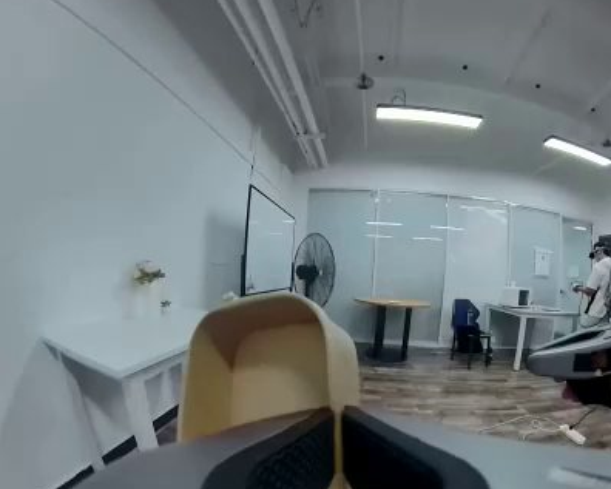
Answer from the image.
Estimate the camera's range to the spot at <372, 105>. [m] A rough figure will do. 3.2 m
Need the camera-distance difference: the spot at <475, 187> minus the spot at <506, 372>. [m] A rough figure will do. 1.4 m
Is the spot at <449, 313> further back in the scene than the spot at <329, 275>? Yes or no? Yes
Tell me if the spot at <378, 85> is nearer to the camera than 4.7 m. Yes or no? Yes
